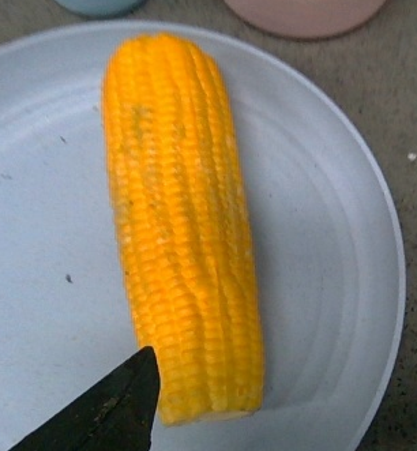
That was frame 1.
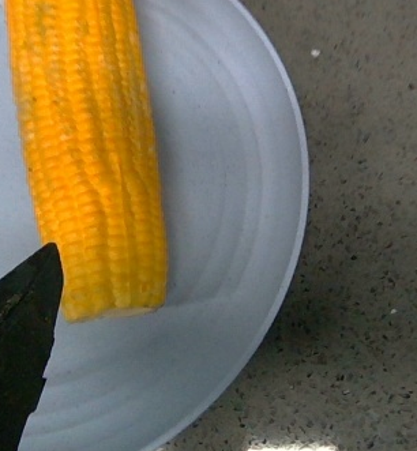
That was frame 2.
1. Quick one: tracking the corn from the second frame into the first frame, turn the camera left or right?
right
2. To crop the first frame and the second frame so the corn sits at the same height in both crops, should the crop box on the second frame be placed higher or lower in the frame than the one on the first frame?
higher
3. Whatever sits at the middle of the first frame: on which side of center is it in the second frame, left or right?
left
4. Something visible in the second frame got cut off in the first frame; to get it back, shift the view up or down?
down
